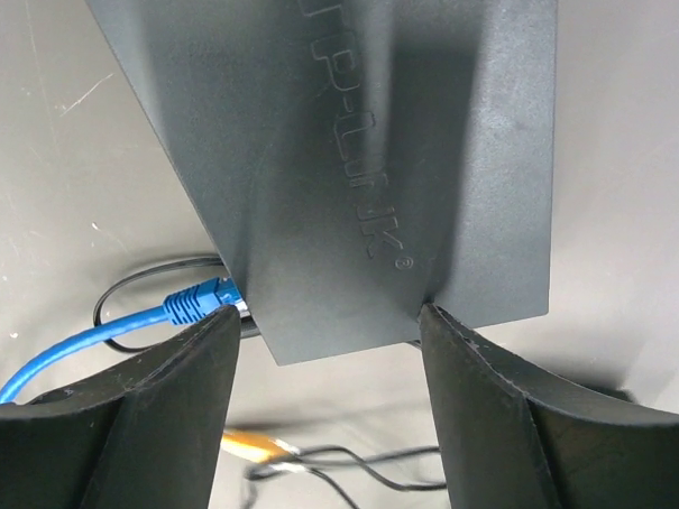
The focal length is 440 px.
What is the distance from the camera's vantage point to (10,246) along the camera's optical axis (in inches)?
6.50

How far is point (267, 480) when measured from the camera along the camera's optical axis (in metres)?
0.273

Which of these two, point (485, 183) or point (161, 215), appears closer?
point (485, 183)

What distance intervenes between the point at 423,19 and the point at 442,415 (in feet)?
0.326

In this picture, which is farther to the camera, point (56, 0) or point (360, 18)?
point (56, 0)

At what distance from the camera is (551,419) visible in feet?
0.200

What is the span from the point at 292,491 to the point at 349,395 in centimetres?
10.7

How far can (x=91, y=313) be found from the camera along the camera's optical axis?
187mm

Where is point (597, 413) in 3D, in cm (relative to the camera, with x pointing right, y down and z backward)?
(3.7, 2.3, -6.3)

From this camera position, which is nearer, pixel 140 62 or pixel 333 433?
pixel 140 62

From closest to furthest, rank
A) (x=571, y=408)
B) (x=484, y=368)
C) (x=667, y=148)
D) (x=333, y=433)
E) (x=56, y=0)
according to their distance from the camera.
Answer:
(x=571, y=408) < (x=484, y=368) < (x=56, y=0) < (x=667, y=148) < (x=333, y=433)

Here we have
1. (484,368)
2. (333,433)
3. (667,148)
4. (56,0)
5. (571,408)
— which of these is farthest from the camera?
(333,433)

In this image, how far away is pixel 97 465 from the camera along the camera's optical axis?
0.060 metres

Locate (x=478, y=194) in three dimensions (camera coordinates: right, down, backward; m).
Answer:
(0.040, -0.017, -0.125)

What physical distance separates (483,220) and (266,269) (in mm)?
68

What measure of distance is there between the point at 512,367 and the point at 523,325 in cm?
10.9

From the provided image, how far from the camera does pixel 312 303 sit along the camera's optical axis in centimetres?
14.7

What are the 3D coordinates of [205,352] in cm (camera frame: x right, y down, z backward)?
(-3.3, 2.4, -10.9)

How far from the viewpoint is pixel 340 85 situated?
0.344 feet

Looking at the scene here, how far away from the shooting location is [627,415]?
0.061 metres

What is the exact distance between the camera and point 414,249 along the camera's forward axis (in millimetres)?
136

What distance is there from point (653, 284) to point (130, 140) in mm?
205
